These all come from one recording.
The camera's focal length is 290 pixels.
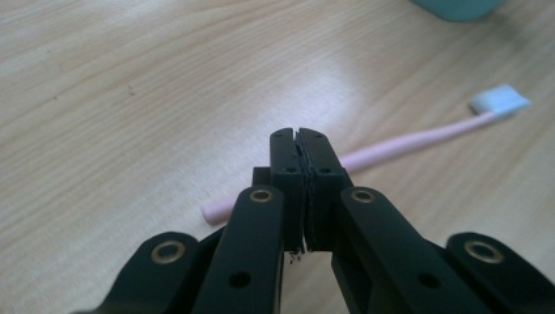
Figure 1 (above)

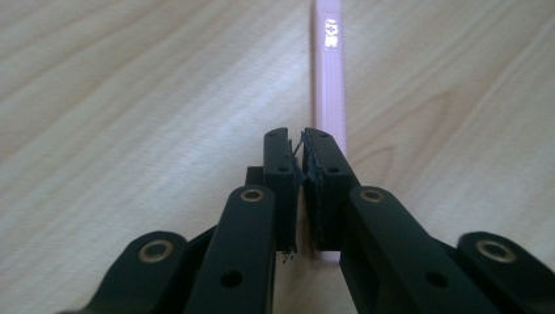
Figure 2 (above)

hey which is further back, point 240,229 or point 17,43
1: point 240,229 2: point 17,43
2
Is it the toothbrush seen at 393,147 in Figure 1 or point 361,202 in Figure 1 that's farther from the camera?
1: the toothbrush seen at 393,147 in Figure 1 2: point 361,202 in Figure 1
1
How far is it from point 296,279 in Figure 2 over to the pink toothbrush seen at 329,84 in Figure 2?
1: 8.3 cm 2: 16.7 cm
1
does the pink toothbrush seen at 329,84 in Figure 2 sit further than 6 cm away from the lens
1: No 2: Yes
2
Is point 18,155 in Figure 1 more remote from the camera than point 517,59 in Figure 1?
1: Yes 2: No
2
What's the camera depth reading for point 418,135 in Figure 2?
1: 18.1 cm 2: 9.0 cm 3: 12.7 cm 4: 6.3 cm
3
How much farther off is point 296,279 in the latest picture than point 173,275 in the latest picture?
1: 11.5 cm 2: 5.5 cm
2
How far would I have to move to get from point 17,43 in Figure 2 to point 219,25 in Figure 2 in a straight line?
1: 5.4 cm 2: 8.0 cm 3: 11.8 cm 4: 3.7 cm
2
